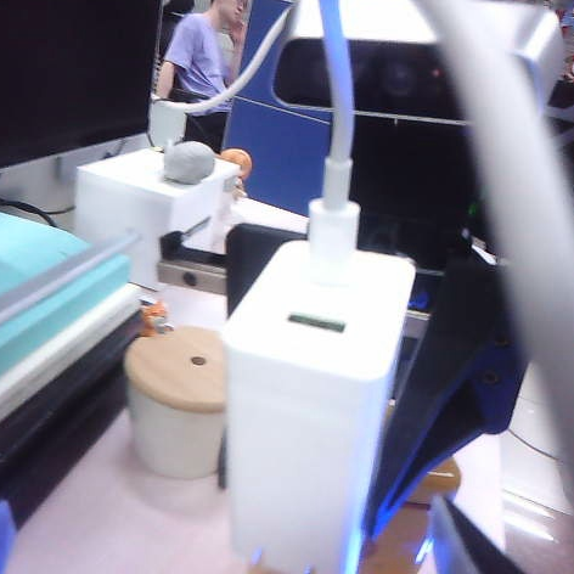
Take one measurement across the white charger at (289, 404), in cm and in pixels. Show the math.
Physical span ≈ 3.0 cm
Edge pixels: (227, 392), (382, 423)
Span in the image = sqrt((382 - 227)^2 + (423 - 392)^2) = 158 px
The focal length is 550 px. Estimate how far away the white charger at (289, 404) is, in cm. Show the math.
Depth = focal length * physical span / span in the image = 550 * 3.0 / 158 = 10.4 cm
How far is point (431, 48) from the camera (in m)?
0.136
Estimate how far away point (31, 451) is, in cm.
36.5
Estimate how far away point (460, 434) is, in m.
0.182
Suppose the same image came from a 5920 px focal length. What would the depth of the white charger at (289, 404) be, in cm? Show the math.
Depth = focal length * physical span / span in the image = 5920 * 3.0 / 158 = 112.4 cm
